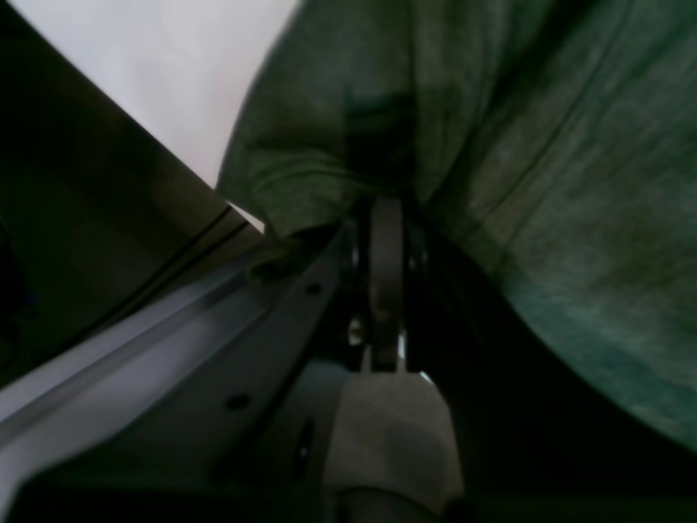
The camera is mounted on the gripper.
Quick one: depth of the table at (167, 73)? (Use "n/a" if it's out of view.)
169 millimeters
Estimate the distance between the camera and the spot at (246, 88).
157 millimeters
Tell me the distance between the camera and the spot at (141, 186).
1183 millimeters
